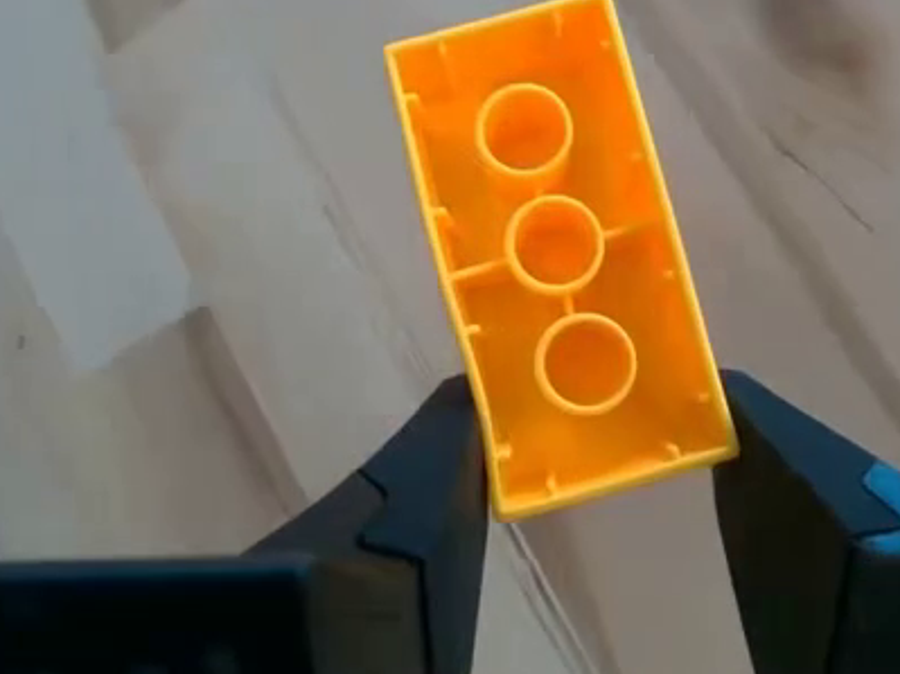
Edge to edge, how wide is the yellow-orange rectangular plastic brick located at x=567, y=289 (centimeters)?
3.0 cm.
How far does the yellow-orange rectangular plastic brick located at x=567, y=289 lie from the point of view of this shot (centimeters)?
9.0 cm.
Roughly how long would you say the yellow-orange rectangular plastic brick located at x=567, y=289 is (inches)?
2.4 in.
